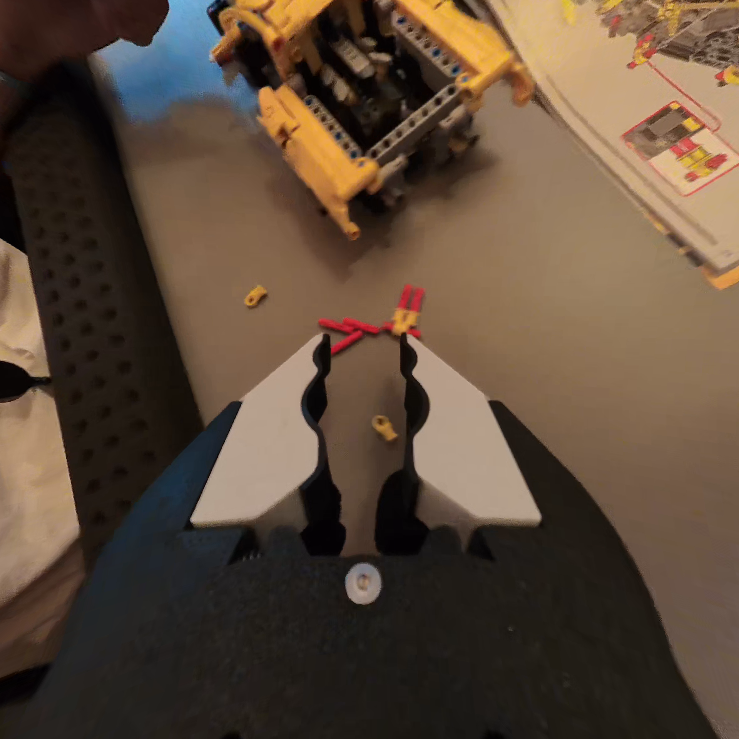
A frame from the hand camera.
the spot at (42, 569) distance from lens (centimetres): 21
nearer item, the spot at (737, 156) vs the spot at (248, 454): spot at (248, 454)
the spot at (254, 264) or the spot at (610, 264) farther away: spot at (254, 264)
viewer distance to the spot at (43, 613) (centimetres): 23
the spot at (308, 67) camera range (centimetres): 18
